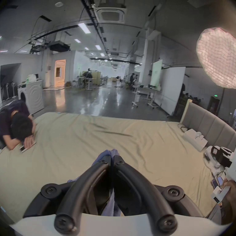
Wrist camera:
### is the camera less than 9 metres away from the spot at pixel 60,51
Return JSON.
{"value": true}

### please estimate depth for the spot at pixel 56,73
In meters, please. Return JSON.
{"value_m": 5.59}

### distance from camera to the spot at pixel 45,145? In meters, please. Return JSON.
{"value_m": 0.46}

